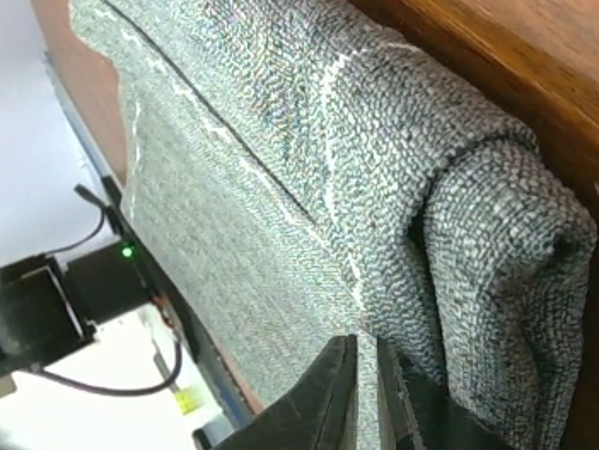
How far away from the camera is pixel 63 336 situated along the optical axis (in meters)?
0.569

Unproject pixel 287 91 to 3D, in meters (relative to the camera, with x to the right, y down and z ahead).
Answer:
(-0.002, -0.023, 0.118)

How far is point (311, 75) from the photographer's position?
109 millimetres

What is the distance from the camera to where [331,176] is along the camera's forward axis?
113 millimetres

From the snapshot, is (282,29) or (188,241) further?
(188,241)

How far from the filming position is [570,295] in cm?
8.4

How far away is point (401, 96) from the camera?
0.304 ft

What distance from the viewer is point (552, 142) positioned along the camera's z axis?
3.25 inches

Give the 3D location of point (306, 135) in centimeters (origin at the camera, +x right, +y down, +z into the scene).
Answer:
(0.1, -1.6, 11.9)

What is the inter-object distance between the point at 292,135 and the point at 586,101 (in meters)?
0.060

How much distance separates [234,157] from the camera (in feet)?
0.527

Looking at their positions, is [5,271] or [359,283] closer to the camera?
[359,283]

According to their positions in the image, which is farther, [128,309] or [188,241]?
[128,309]

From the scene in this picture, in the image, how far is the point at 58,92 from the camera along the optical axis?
773mm

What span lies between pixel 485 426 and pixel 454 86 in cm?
4.8

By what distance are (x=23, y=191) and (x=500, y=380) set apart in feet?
2.853

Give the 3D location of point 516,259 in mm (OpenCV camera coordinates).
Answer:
(26, 4, 77)

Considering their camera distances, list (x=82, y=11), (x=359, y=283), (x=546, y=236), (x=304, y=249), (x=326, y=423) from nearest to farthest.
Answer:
(x=546, y=236) < (x=326, y=423) < (x=359, y=283) < (x=304, y=249) < (x=82, y=11)

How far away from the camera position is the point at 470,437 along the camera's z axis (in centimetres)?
8.5

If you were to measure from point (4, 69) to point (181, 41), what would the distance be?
0.675m

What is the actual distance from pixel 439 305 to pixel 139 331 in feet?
2.643

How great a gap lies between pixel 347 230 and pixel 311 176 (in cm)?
1.7

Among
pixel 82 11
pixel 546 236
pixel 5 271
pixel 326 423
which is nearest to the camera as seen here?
pixel 546 236
